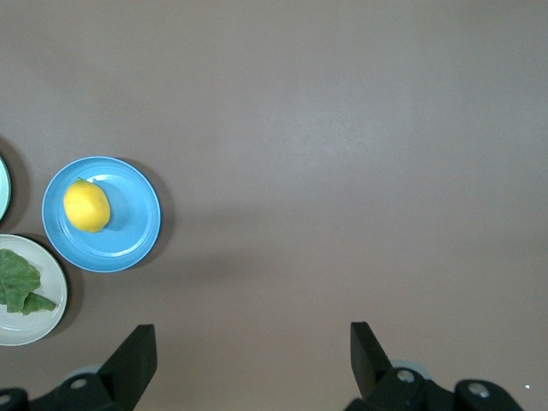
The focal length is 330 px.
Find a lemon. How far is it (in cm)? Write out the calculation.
Pixel: (84, 201)
Endpoints: (68, 188), (105, 224)
Apparent size = √((105 - 68)² + (224 - 188)²) = 52 px
Physical size ≈ 7.7 cm
Depth = focal length × physical size / apparent size = 330 × 7.7 / 52 = 48.9 cm
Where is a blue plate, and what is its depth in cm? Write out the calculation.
Pixel: (115, 248)
Endpoints: (42, 214), (160, 214)
Apparent size = 160 - 42 = 118 px
Physical size ≈ 19.7 cm
Depth = focal length × physical size / apparent size = 330 × 19.7 / 118 = 55.1 cm
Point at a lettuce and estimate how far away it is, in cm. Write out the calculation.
Pixel: (20, 277)
Endpoints: (27, 261), (27, 313)
Apparent size = 313 - 261 = 52 px
Physical size ≈ 9.1 cm
Depth = focal length × physical size / apparent size = 330 × 9.1 / 52 = 57.8 cm
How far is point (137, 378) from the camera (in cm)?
12.9
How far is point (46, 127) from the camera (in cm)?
56.0
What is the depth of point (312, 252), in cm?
59.0
